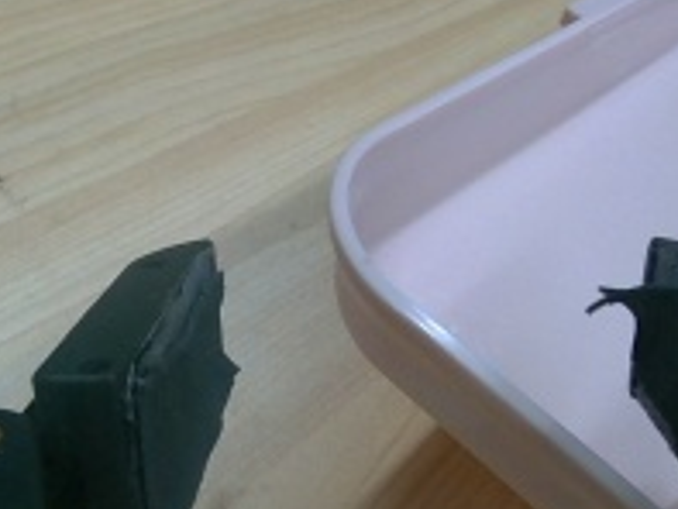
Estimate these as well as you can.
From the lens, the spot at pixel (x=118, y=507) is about 7.6 cm away.
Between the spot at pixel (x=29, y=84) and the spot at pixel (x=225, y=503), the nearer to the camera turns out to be the spot at pixel (x=225, y=503).
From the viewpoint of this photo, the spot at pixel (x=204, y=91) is 26.4 cm away.
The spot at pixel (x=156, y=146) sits 24.4 cm from the camera.
